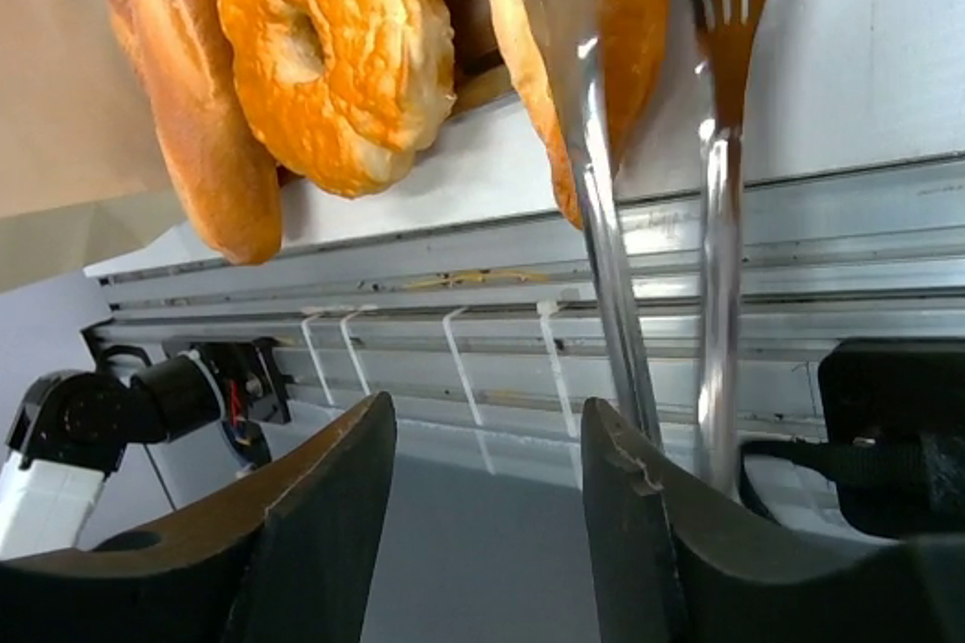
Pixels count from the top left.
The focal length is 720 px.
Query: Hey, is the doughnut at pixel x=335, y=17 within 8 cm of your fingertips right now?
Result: No.
